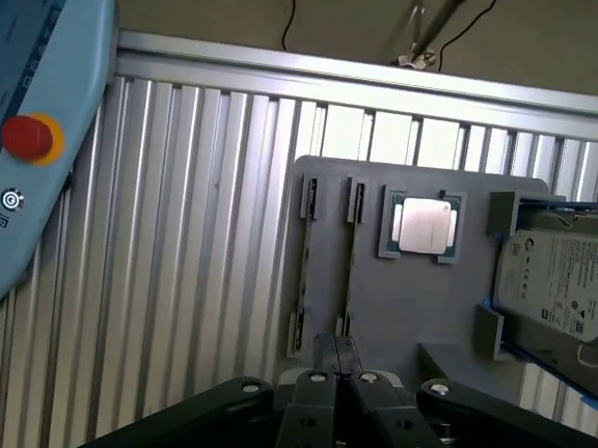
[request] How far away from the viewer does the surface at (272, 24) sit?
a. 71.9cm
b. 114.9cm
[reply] b
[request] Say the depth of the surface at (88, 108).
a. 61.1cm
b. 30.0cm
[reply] b
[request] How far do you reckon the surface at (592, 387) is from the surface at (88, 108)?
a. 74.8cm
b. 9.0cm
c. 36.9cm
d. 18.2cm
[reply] c
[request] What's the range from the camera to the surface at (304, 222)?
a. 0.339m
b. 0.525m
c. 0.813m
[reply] a
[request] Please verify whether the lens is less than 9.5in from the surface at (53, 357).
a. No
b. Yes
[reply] a
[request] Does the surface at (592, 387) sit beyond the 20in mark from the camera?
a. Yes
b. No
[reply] b
